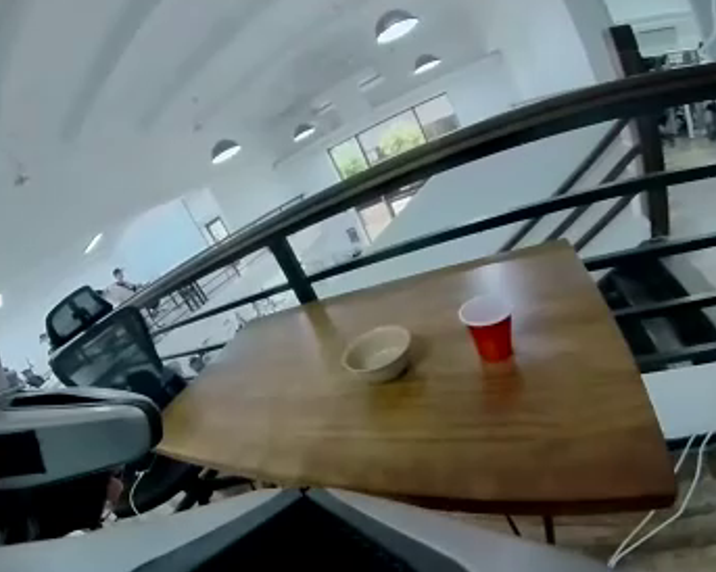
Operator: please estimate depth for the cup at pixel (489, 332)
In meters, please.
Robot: The camera is 0.409 m from the cup at pixel (489, 332).
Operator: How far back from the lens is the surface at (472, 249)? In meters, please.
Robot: Looks like 2.321 m.
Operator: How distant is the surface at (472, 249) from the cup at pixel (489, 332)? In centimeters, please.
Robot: Looks like 205.1 cm.
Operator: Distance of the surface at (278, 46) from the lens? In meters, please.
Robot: 4.522 m or so.
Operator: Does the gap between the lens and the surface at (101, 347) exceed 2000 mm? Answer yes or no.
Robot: no
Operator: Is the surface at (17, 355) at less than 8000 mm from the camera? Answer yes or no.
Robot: yes
